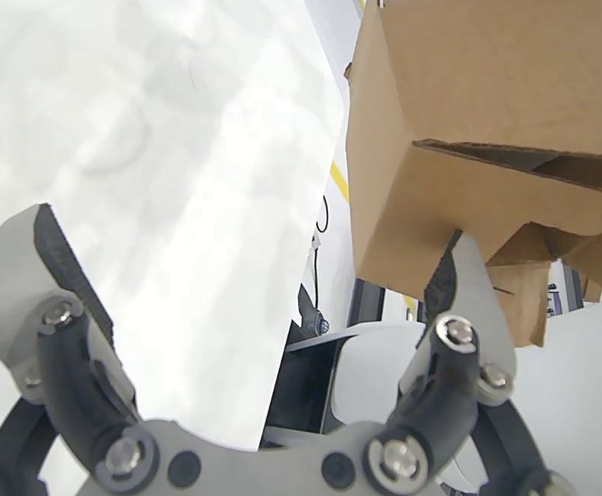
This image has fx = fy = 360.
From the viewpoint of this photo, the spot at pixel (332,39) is 2.204 m away.
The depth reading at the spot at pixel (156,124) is 0.294 m.
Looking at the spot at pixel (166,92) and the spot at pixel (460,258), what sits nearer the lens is the spot at pixel (460,258).
